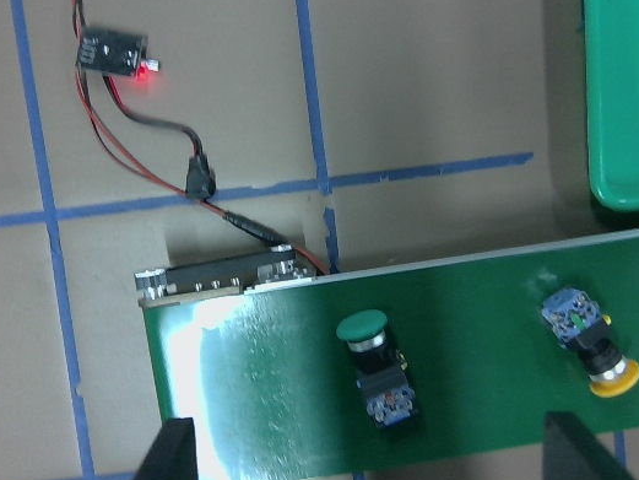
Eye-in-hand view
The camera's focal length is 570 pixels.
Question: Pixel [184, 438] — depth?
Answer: 5.4in

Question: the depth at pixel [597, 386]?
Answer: 17.0in

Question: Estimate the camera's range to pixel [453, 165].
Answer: 19.5in

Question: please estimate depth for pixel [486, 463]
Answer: 20.5in

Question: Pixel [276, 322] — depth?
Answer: 17.0in

